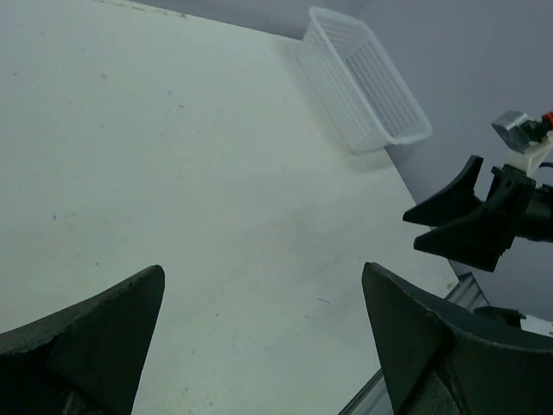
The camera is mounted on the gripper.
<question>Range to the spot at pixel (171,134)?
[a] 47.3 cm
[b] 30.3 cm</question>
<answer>a</answer>
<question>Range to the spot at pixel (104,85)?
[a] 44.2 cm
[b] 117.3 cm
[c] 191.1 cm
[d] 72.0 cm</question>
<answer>a</answer>
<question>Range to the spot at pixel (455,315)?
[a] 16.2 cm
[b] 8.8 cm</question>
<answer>b</answer>
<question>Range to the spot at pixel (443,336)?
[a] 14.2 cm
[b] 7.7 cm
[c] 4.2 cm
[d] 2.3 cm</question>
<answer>b</answer>
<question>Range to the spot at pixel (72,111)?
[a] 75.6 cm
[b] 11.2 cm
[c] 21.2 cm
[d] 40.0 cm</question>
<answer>d</answer>
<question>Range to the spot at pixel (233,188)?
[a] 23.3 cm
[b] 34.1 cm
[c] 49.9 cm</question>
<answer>c</answer>
